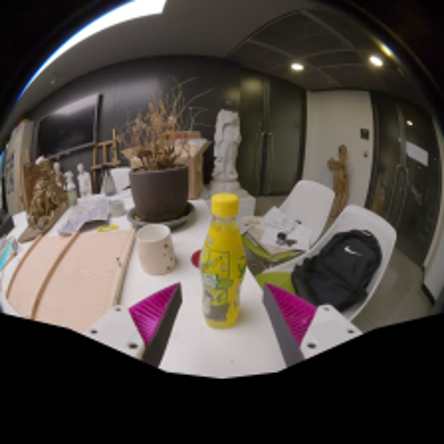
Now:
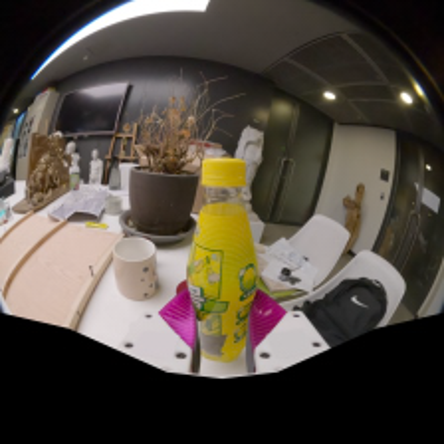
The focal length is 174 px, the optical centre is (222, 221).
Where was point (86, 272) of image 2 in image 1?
[113, 265]
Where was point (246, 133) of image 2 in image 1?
[222, 116]
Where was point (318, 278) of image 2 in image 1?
[312, 237]
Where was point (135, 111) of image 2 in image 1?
[110, 118]
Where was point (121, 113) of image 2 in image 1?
[98, 124]
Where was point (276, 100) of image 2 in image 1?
[245, 79]
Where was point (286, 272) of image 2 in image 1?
[282, 236]
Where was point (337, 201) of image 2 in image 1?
[322, 164]
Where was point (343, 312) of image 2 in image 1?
[339, 261]
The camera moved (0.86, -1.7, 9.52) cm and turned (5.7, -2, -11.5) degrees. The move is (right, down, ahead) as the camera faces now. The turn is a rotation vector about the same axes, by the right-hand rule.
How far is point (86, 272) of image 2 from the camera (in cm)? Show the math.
Match in image 1: (113, 265)
Lens distortion: too large to triangulate
Estimated depth ≈ 28.2 cm
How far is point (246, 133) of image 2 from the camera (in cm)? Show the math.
Match in image 1: (222, 116)
Lens distortion: too large to triangulate
Estimated depth ≈ 205.2 cm
